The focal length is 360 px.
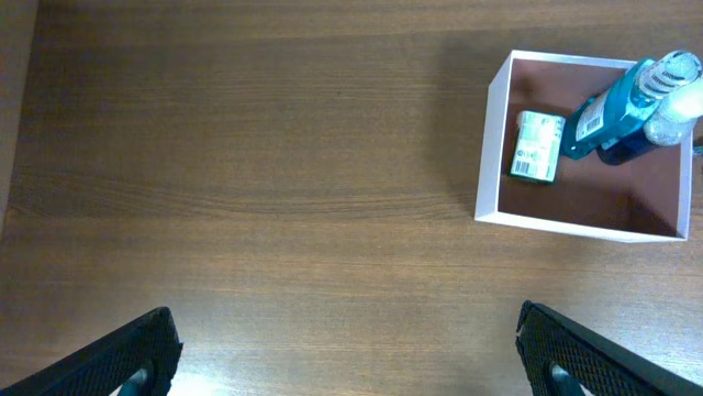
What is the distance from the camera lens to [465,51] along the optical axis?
1.676 ft

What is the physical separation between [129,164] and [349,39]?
0.383m

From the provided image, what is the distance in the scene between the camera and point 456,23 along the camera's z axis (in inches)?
20.43

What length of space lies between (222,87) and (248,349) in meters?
0.381

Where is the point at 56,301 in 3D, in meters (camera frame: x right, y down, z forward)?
(-0.434, 0.150, 0.513)

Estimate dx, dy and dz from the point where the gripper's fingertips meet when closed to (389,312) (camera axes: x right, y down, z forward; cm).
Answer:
(4.6, 11.6, 37.1)

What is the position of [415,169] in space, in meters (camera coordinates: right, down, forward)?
(0.084, -0.039, 0.492)

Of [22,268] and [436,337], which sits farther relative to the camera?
[22,268]

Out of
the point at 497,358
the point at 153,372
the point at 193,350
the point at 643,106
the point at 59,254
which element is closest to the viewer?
the point at 153,372

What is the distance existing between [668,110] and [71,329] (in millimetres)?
788

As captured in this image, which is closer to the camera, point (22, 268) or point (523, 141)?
point (523, 141)

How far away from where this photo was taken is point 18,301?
1.703 ft

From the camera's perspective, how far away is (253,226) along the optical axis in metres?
0.502

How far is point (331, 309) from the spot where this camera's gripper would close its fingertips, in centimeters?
39.7

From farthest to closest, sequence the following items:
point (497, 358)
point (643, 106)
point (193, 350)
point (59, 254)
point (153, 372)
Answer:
1. point (59, 254)
2. point (193, 350)
3. point (497, 358)
4. point (643, 106)
5. point (153, 372)

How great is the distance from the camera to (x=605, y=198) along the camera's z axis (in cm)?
46.1

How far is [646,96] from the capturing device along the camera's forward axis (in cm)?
33.3

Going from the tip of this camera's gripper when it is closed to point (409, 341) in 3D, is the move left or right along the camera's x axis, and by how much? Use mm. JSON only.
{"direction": "right", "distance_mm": 71}

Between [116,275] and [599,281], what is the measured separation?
656 mm

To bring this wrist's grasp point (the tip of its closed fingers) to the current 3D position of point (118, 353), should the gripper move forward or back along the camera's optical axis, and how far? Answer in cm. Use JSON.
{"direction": "back", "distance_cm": 2.3}

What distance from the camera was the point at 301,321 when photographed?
18.71 inches

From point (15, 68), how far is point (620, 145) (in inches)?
34.65

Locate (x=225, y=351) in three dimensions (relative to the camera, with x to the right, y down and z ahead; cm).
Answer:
(-17.4, 20.6, 47.9)

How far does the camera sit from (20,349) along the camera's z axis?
1.664 ft

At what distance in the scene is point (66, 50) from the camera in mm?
579

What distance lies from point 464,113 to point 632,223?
0.830 ft
